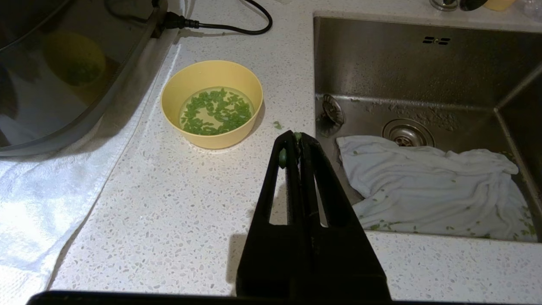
- Would you say the yellow bowl at (212, 103) lies more than 30 cm from where the camera is? Yes or no?
- yes
- How far from the camera would you say the white cloth at (433, 188) is, in centimetres?
- 46.7 cm
- Using depth, how far is the white towel at (42, 204) from the yellow bowl at (212, 103), in centimetres?
- 22.9 cm
- Quick one: the white towel at (42, 204) or the sink at (425, 75), which is farther out from the camera?
- the sink
- Depth to the surface at (359, 154), please. [centimetres]
- 51.4 cm
- The surface at (506, 88) further away than the surface at (266, 78)? Yes or no?
- yes
- Where along the depth axis is the surface at (369, 124), counting from the camera, in centimetres?
- 56.1 cm
- From the camera's point of view, which is nearer: the surface at (163, 238) or the surface at (469, 59)?
- the surface at (163, 238)
